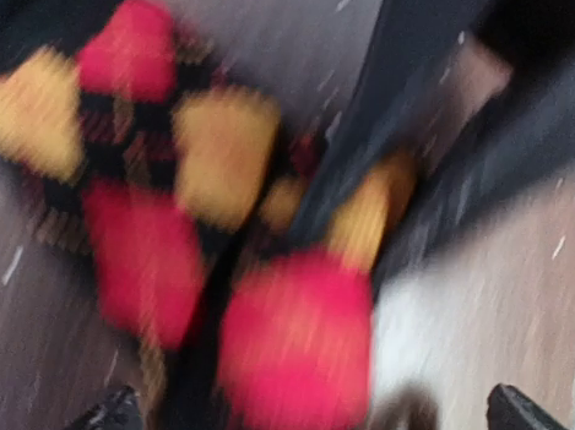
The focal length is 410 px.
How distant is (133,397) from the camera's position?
94 mm

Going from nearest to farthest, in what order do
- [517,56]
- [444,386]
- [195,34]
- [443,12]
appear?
[443,12], [517,56], [444,386], [195,34]

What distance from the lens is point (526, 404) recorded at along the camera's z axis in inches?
2.96

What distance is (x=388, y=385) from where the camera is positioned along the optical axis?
113 millimetres

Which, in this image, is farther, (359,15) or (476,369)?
(359,15)

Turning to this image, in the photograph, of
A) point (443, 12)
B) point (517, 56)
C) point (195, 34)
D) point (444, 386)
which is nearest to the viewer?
point (443, 12)

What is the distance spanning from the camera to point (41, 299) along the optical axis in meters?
0.109

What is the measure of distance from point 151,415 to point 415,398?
0.077 meters

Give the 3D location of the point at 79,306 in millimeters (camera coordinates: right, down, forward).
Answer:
(-62, 27, 111)

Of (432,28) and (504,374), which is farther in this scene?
(504,374)

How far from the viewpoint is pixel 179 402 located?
10.0 cm

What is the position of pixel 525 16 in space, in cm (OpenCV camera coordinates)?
(5.4, -4.6, 7.6)

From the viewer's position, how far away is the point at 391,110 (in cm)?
7.1

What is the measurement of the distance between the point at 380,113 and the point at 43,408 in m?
0.120

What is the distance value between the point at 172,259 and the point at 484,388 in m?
0.105

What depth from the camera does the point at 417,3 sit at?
6.1cm

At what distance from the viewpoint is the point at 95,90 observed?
0.390ft

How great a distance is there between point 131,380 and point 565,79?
0.413 feet

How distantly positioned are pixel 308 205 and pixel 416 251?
0.081ft

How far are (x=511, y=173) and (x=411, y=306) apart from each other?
0.066 m

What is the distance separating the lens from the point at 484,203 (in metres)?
0.070

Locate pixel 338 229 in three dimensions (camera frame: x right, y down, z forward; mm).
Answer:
(11, 3, 84)

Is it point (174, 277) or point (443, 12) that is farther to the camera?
point (174, 277)
